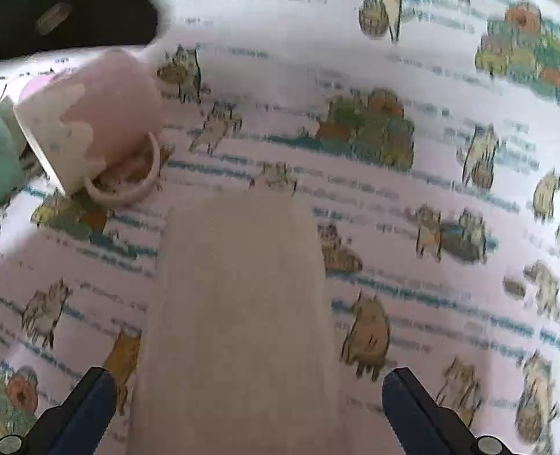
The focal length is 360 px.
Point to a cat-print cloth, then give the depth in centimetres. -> (452, 73), 20 cm
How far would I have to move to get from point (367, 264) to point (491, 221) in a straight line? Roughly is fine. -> 11 cm
